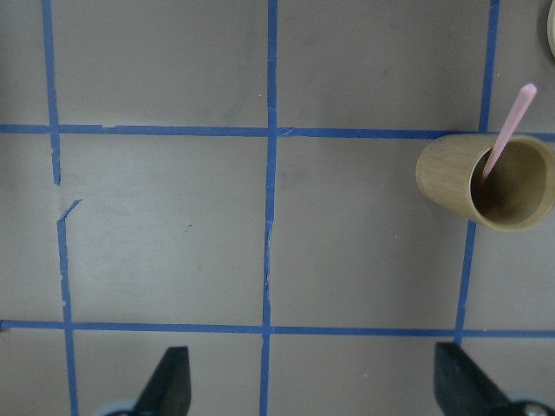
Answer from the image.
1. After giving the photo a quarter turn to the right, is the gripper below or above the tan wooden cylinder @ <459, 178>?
Above.
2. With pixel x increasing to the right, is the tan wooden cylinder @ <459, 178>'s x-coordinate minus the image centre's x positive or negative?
Positive.
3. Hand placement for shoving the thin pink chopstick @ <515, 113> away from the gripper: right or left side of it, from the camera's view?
Left.
